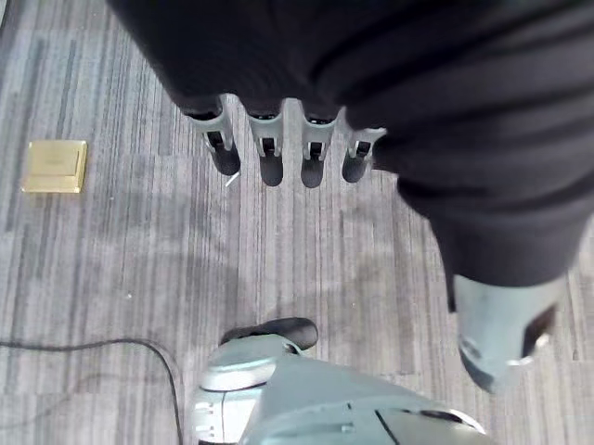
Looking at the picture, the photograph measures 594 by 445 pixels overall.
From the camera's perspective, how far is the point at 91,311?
56.2cm

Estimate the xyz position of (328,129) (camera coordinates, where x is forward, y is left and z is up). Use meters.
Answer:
(0.148, -0.012, 0.056)

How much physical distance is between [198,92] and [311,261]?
1.777ft

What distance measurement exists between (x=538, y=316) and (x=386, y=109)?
3.19 inches

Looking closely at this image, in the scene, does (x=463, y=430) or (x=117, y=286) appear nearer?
(x=463, y=430)

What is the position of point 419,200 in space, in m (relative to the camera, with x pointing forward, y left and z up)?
(0.080, -0.032, 0.010)

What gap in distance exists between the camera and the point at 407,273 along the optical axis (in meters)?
0.624

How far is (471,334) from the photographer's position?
0.116 metres

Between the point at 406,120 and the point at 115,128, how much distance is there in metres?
0.735

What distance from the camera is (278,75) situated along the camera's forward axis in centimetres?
6.9

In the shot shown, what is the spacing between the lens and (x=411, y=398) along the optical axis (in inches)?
7.74

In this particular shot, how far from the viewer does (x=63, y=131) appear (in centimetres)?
61.2

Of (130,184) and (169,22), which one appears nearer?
(169,22)

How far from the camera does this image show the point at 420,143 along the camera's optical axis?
2.58 inches

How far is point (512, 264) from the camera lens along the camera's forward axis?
0.072 meters

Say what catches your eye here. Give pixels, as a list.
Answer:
- brass floor plate (56, 167)

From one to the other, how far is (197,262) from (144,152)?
26.4 cm

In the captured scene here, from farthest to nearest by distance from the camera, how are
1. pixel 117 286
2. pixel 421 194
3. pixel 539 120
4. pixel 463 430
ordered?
1. pixel 117 286
2. pixel 463 430
3. pixel 421 194
4. pixel 539 120
